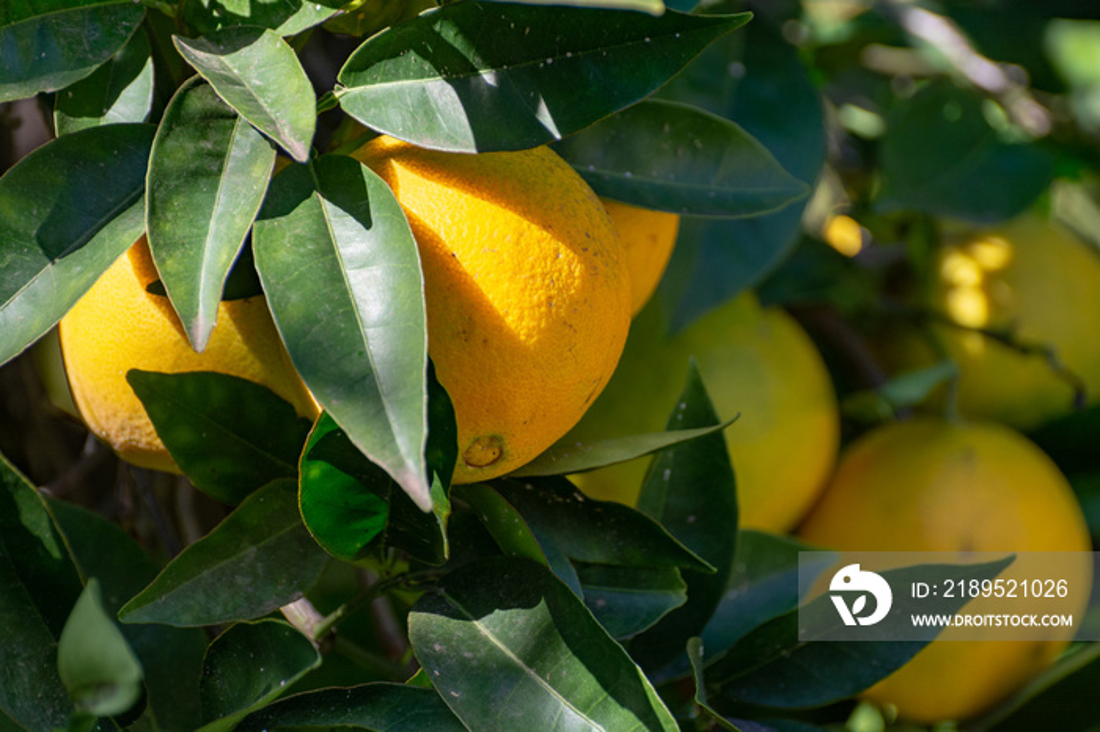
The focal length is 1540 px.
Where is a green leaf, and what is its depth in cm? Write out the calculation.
Location: (351, 307)
Endpoints: (307, 165), (423, 508)
Size in pixels = √((423 − 307)² + (508 − 165)²) = 362 px
Physical size ≈ 8.1 cm
Depth = focal length × physical size ÷ size in pixels = 1540 × 8.1 ÷ 362 = 34.5 cm
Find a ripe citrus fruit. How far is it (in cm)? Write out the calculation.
Location: (509, 291)
Endpoints: (478, 156), (547, 445)
Size in pixels = √((547 − 478)² + (445 − 156)²) = 297 px
Physical size ≈ 7.3 cm
Depth = focal length × physical size ÷ size in pixels = 1540 × 7.3 ÷ 297 = 37.9 cm
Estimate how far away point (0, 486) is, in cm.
40.7
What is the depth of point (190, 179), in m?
0.366
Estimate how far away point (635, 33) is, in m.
0.381
